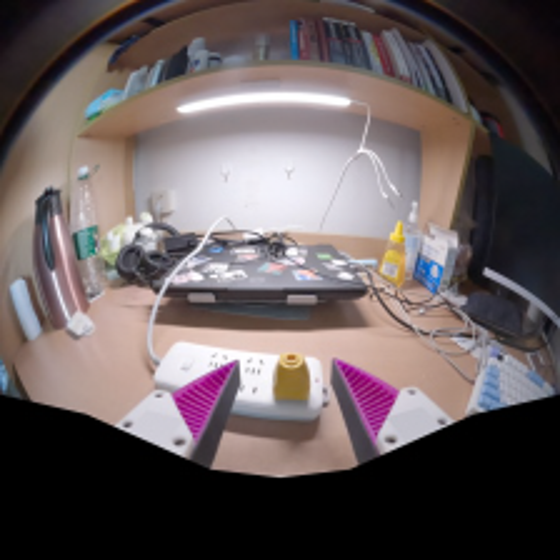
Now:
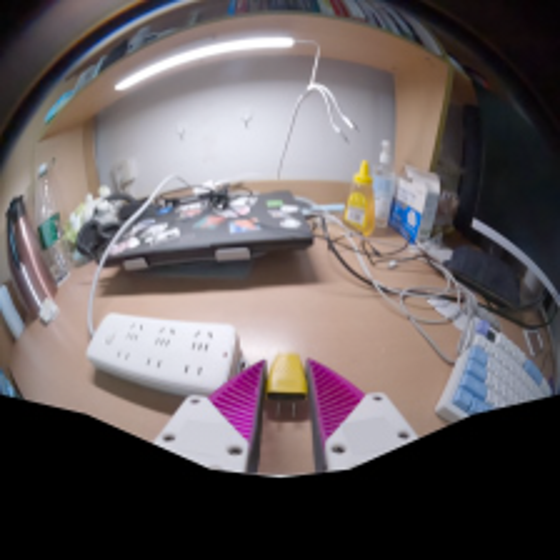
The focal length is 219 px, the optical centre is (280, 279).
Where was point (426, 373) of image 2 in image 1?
[455, 389]
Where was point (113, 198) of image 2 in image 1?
[153, 227]
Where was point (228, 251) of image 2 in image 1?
[298, 296]
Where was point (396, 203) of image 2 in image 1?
[420, 258]
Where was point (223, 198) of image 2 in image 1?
[281, 247]
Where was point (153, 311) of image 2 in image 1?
[222, 344]
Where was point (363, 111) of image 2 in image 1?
[391, 169]
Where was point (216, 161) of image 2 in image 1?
[257, 208]
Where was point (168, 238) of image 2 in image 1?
[236, 278]
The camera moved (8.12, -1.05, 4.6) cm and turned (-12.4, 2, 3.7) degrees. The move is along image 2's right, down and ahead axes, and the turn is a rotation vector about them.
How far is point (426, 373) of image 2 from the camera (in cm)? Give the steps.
In image 1: (455, 389)
Lens distortion: too large to triangulate
Depth ≈ 17.4 cm
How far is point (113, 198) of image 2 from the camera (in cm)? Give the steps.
In image 1: (153, 227)
Lens distortion: too large to triangulate
Depth ≈ 44.7 cm
